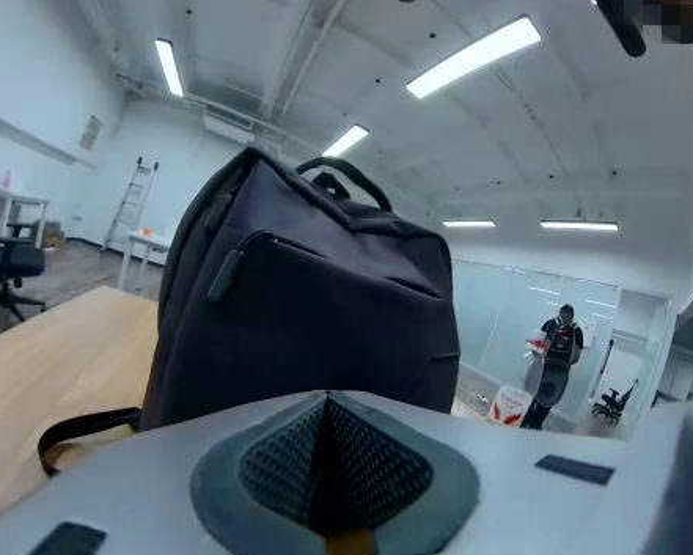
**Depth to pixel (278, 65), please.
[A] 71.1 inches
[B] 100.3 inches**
B

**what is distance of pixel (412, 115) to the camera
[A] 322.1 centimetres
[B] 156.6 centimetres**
A

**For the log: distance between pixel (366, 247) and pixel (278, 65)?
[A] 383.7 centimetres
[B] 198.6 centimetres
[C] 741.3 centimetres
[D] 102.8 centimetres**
A

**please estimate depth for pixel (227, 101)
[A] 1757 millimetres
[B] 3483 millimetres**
B

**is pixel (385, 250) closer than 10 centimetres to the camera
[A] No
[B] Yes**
A

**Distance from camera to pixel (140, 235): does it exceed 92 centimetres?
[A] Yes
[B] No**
A

